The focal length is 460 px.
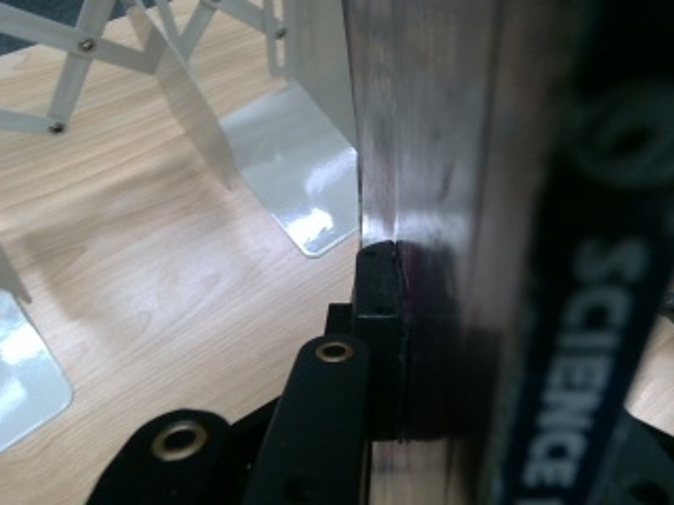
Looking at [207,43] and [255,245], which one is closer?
[255,245]

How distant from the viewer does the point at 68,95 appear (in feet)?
0.90

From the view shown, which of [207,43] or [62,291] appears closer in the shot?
[62,291]

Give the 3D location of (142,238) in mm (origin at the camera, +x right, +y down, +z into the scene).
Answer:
(-135, -10, 327)

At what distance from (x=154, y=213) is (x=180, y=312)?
7.5cm

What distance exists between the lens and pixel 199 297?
31.7cm

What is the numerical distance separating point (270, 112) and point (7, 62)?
7.92 inches

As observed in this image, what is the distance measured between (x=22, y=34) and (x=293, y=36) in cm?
16.6

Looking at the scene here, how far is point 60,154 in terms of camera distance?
34.3 centimetres

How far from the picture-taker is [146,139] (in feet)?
1.16

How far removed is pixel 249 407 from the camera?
0.972 feet

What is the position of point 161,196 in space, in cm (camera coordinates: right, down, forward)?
(-12.6, -4.0, 33.8)

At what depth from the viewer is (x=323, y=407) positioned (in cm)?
6.4

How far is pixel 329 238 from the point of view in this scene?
33.8cm

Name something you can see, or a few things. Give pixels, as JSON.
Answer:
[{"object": "magazine", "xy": [468, 211]}]

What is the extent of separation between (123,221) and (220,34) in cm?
18.1

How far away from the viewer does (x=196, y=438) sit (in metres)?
0.06

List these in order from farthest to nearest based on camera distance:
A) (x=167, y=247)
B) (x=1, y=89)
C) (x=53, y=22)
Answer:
(x=1, y=89) → (x=167, y=247) → (x=53, y=22)
